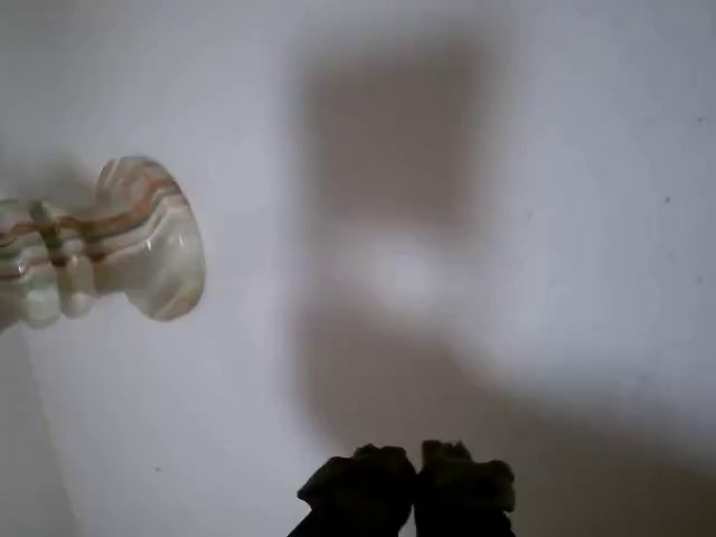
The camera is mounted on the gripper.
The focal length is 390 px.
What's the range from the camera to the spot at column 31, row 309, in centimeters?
About 11.4 centimeters
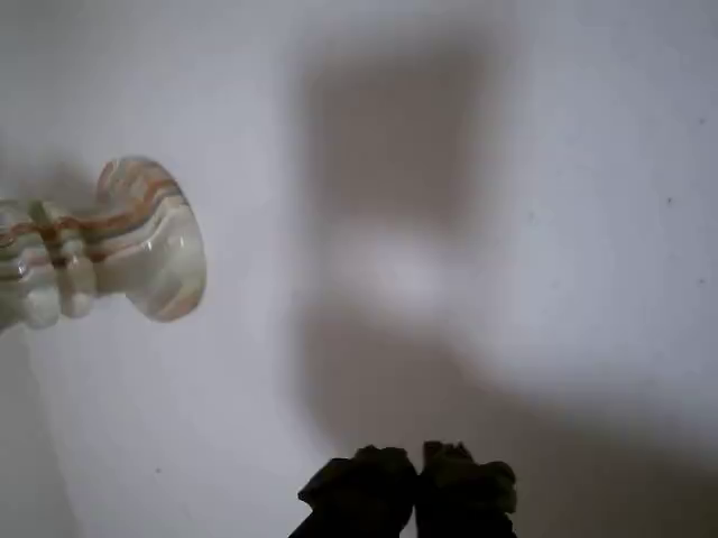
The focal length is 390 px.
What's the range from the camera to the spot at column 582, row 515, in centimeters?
About 11.0 centimeters
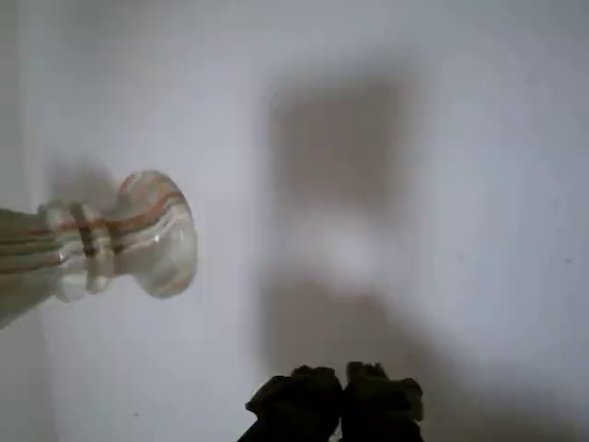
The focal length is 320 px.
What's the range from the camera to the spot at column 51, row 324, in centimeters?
About 33.9 centimeters
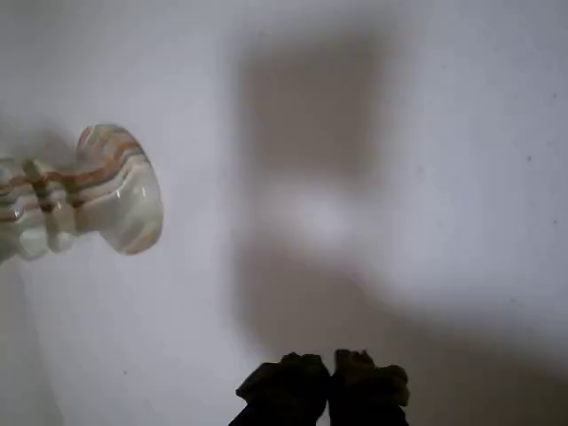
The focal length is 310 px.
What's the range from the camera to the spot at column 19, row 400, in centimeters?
About 38.0 centimeters
